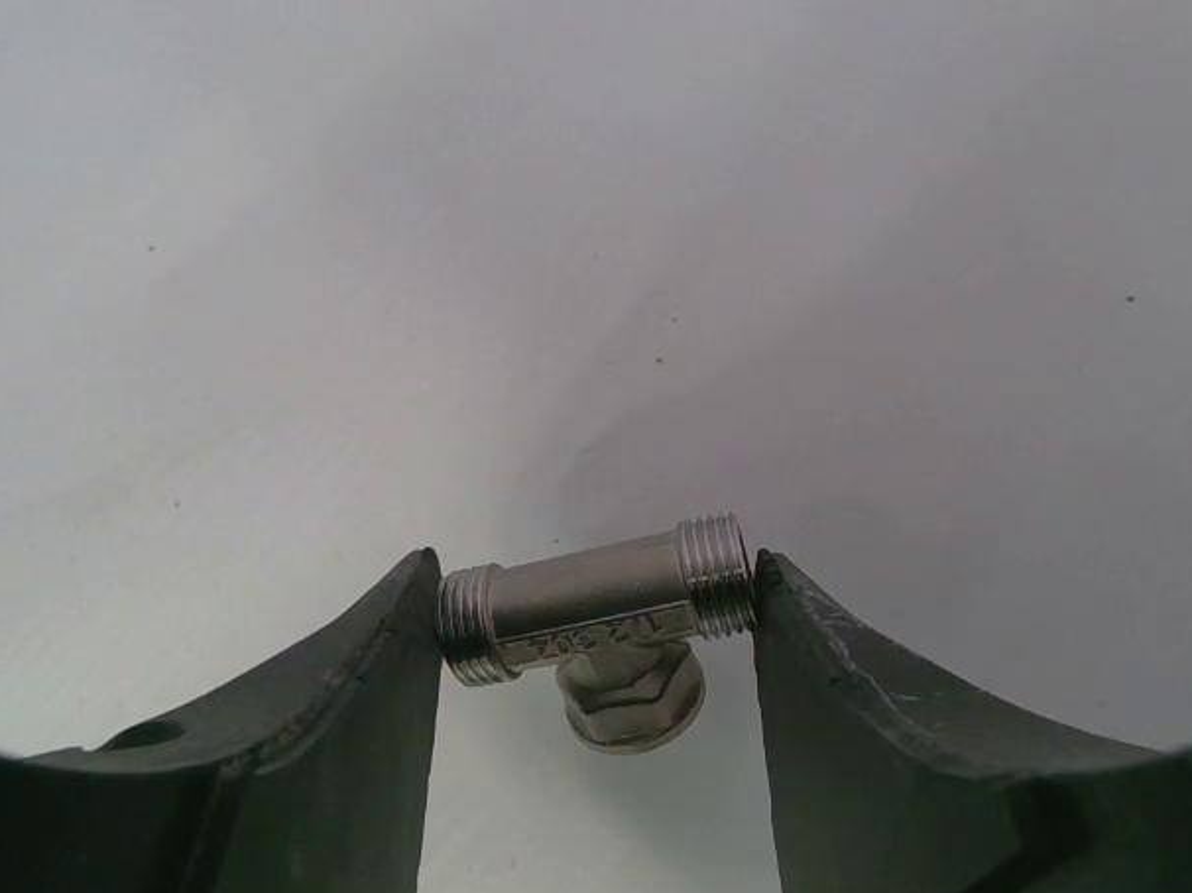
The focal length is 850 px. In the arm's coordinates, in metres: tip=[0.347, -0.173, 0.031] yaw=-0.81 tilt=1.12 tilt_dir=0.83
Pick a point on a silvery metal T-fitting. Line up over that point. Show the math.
Silvery metal T-fitting: pixel (596, 610)
Where the gripper would land: (601, 575)
Gap right in the picture ≈ 0.002 m
Gap up in the picture ≈ -0.007 m
Picture right, in the arm's axes = (cos(yaw), sin(yaw)) = (cos(-0.81), sin(-0.81)) = (0.689, -0.724)
Picture up, in the arm's axes = (-sin(yaw), cos(yaw)) = (0.724, 0.689)
Move = gap right × picture right + gap up × picture up = 0.002 × (0.689, -0.724) + (-0.007) × (0.724, 0.689) = (-0.004, -0.006) m
New position = tip + move = (0.347, -0.173) + (-0.004, -0.006) = (0.343, -0.179) m
Length of the move = √((-0.004)² + (-0.006)²) = 0.007 m
Lined up to begin with (within 0.02 m)? 0.007 < 0.02, so yes
